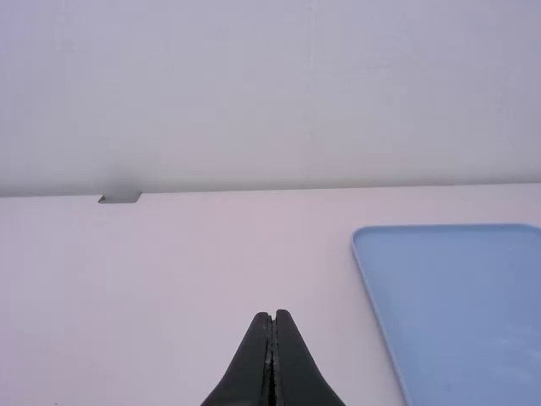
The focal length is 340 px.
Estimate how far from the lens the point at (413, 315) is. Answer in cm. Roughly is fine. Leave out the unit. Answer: 34
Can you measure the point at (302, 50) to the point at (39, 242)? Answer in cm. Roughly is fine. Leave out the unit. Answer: 47
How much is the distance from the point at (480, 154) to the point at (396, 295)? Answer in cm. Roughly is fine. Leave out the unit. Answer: 38
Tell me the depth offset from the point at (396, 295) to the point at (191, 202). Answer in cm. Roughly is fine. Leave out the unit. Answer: 19
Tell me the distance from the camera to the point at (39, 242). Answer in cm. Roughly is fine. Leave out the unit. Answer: 46
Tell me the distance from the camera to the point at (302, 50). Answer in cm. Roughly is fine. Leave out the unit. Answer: 50
